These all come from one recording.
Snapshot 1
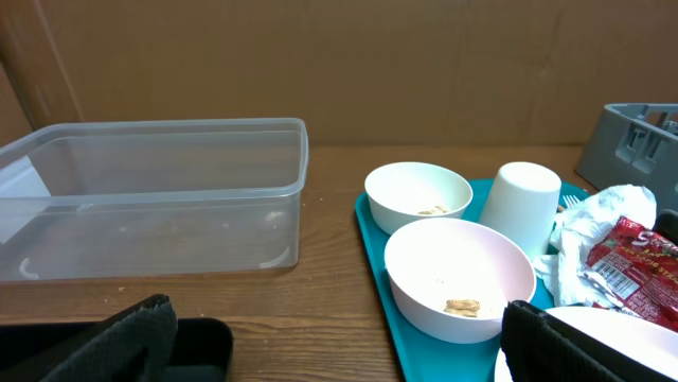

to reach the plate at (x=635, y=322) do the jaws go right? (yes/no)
Yes.
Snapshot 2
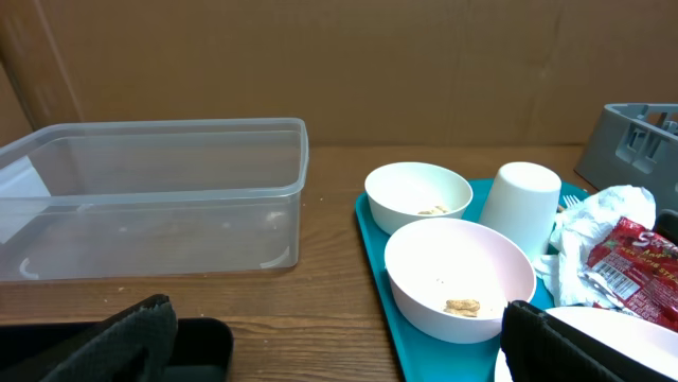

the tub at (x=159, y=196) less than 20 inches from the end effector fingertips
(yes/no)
Yes.
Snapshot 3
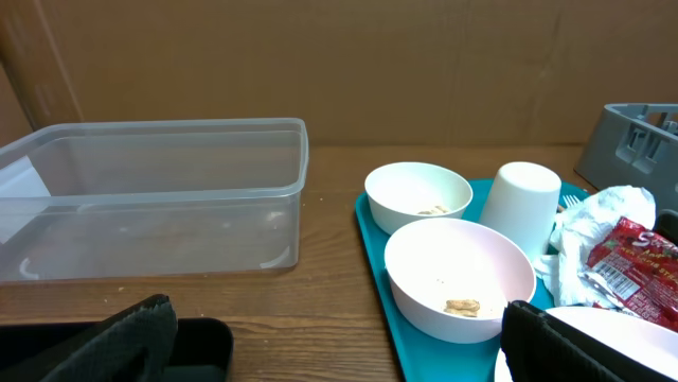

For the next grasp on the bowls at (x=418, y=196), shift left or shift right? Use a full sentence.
To bring the tool in line with the bowls at (x=418, y=196), nudge it right.
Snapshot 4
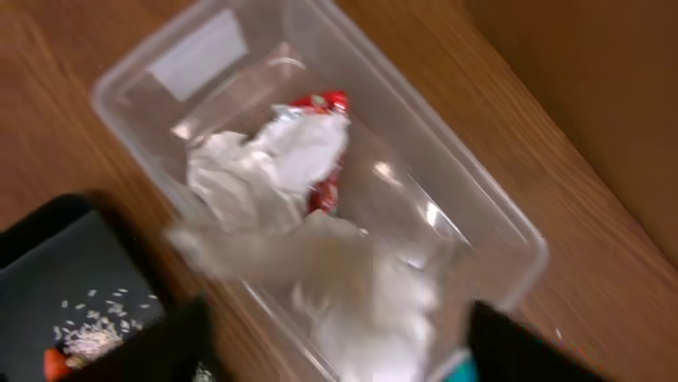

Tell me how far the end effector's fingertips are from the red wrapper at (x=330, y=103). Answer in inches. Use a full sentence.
Right now, the red wrapper at (x=330, y=103) is 9.3 inches from the gripper tips.
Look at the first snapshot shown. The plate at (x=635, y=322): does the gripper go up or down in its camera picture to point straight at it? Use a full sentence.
From the wrist cam's viewpoint, getting the tool on the plate at (x=635, y=322) means going down.
